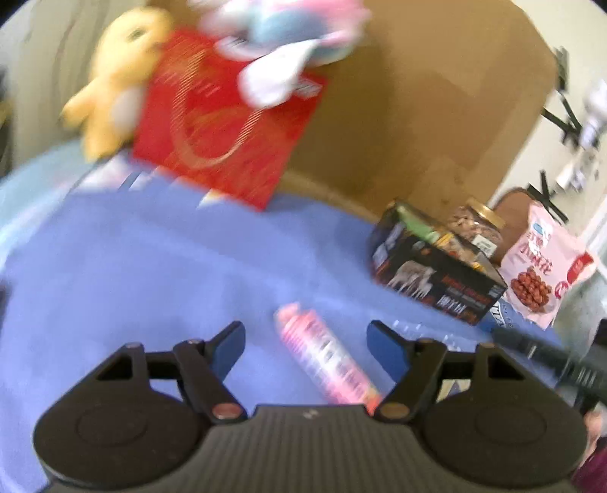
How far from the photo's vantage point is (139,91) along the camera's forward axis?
0.260m

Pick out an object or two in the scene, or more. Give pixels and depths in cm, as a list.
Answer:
- blue cloth (152, 273): 21.1 cm
- black snack box (436, 281): 34.6 cm
- red gift box (224, 129): 29.9 cm
- pastel plush (288, 42): 22.9 cm
- big cardboard box (425, 106): 39.1 cm
- pink snack bag (543, 273): 46.1 cm

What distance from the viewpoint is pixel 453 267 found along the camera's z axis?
0.333 m

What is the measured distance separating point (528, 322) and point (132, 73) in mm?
829

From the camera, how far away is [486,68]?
32.8 cm

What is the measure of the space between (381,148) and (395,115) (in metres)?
0.064

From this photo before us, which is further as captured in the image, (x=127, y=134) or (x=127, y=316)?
(x=127, y=134)

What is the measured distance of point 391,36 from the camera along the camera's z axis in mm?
319

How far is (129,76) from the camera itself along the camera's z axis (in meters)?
0.236

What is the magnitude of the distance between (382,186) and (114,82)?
18.15 inches

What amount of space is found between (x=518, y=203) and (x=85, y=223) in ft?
2.392

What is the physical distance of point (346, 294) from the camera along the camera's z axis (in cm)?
30.2

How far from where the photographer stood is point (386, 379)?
235mm

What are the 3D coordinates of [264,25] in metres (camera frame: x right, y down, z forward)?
(-0.048, -0.245, 0.217)

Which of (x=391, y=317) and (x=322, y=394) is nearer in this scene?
(x=322, y=394)

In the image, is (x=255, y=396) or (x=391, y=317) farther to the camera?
(x=391, y=317)

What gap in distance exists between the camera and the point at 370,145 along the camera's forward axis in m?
0.441

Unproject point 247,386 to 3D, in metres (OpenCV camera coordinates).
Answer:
(-0.044, 0.088, 0.180)
